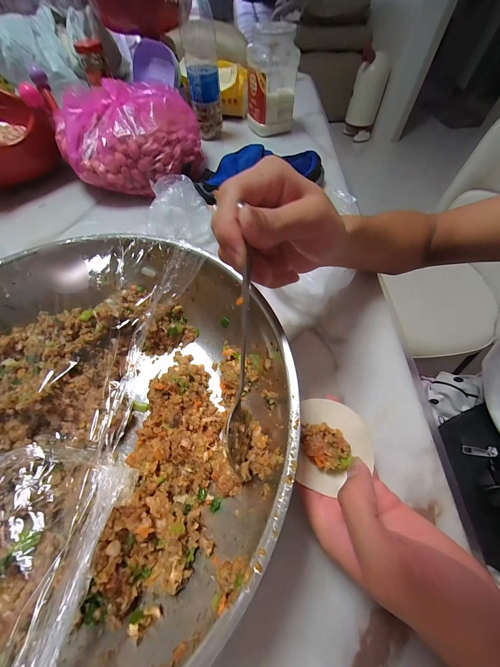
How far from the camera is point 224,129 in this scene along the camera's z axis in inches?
21.82

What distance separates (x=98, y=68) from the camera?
22.72 inches

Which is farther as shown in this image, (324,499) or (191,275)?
(191,275)

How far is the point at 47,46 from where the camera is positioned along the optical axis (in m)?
0.587

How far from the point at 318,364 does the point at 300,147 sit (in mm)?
597

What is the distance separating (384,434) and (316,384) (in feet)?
0.250

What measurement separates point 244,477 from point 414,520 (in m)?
0.126

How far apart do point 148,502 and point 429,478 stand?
24.0cm

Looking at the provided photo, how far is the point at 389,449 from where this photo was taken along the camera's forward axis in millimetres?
224

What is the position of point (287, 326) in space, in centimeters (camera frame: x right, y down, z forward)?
(4.5, -0.9, 29.5)

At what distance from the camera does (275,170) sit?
157 mm

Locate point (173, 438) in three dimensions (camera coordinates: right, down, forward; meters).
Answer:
(-0.067, 0.093, 0.214)

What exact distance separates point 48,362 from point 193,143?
415 millimetres

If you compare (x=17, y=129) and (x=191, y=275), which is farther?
(x=17, y=129)

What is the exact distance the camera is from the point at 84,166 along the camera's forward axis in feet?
1.236

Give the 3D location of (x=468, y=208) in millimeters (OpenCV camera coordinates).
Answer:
(267, -153, 296)

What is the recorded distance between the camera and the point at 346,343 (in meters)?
0.285

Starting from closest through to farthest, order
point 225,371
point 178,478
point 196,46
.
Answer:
point 178,478 → point 225,371 → point 196,46

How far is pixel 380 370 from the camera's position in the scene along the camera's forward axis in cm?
26.7

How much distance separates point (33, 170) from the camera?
1.405 feet

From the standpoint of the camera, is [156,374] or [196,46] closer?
[156,374]

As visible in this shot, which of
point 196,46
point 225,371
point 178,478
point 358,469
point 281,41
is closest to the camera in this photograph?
point 358,469

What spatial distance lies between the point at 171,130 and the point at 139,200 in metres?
0.125
